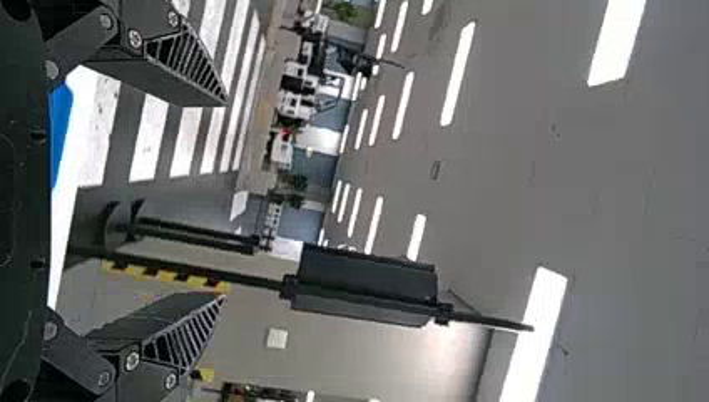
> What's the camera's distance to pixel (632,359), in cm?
157.6 cm
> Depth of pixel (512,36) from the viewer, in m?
3.240 m
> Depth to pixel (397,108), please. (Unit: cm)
658.3 cm
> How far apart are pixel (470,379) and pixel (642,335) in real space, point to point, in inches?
49.7 in
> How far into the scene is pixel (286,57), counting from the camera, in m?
6.149 m
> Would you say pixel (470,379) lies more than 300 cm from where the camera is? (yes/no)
No
